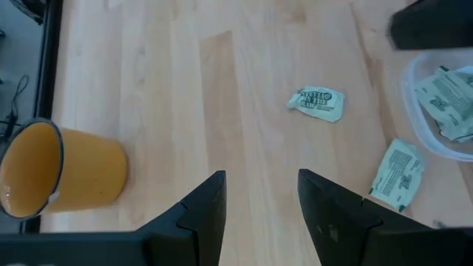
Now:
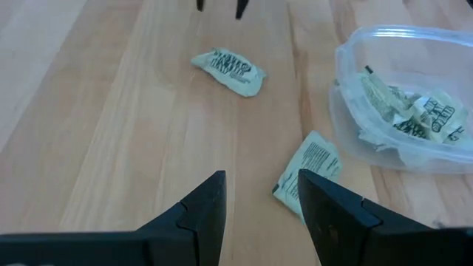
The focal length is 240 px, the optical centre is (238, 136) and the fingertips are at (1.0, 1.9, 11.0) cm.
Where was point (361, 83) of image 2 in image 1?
[435, 85]
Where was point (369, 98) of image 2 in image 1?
[447, 97]
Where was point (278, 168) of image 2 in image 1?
[370, 173]
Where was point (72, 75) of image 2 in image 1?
[219, 138]
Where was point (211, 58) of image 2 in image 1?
[299, 99]
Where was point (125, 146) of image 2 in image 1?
[266, 177]
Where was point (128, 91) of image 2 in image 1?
[254, 140]
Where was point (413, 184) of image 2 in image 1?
out of view
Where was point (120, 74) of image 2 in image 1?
[245, 128]
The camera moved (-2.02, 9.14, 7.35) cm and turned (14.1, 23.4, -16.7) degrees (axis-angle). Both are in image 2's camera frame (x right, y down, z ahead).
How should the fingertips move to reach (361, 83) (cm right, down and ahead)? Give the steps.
Same point in image 1: (435, 85)
Lens distortion: small
Corrected for the turn = (435, 85) rotated by (-14.1, -23.4, 16.7) degrees = (305, 183)
Disparity in y = 183 - 83 = 100 px
Pixels from centre = 183 - 136 = 47 px
Depth = (focal length × move down - pixels from centre × move ahead) / disparity = (240 × 9.14 - 47 × 7.35) / 100 = (2193.6 - 345.45) / 100 = 1848.15 / 100 = 18.5 cm
Right of the camera = (x - centre x) × depth / focal length = (361 - 238) × 18.5 / 240 = 9.5 cm
Down from the camera = (y - centre y) × depth / focal length = (83 - 136) × 18.5 / 240 = -4.1 cm
From the fingertips = (right, down, depth) - fingertips = (9.5, -4.1, 18.5) - (1.0, 1.9, 11.0) = (8.5, -6.0, 7.5) cm
Between the fingers? no
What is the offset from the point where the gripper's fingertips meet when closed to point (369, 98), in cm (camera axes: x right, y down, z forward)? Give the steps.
Same point in image 1: (447, 97)
Lens distortion: small
Corrected for the turn = (447, 97) rotated by (-14.1, -23.4, 16.7) degrees = (311, 195)
Disparity in y = 195 - 98 = 97 px
Pixels from centre = 195 - 136 = 59 px
Depth = (focal length × move down - pixels from centre × move ahead) / disparity = (240 × 9.14 - 59 × 7.35) / 97 = (2193.6 - 433.65) / 97 = 1759.95 / 97 = 18.1 cm
Right of the camera = (x - centre x) × depth / focal length = (369 - 238) × 18.1 / 240 = 9.9 cm
Down from the camera = (y - centre y) × depth / focal length = (98 - 136) × 18.1 / 240 = -2.9 cm
From the fingertips = (right, down, depth) - fingertips = (9.9, -2.9, 18.1) - (1.0, 1.9, 11.0) = (8.9, -4.8, 7.1) cm
Between the fingers? no
